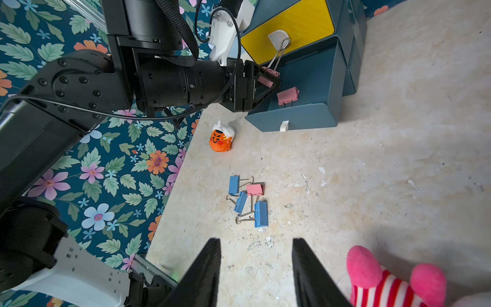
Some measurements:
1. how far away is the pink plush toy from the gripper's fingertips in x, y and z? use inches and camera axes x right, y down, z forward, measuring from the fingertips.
(5.5, 3.8, 3.9)
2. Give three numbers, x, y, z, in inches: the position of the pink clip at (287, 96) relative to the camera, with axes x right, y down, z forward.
(2.9, -4.2, 14.4)
